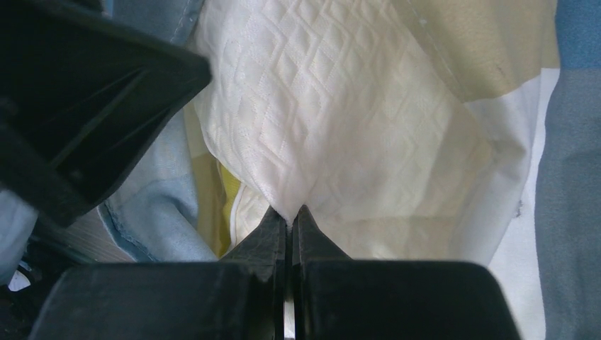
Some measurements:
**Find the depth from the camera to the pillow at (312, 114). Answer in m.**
0.132

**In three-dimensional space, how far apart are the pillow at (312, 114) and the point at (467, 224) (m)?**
0.102

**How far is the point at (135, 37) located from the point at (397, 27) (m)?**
0.116

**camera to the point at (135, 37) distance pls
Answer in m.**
0.102

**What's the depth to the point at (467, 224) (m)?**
0.160

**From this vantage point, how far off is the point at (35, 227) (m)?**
0.441

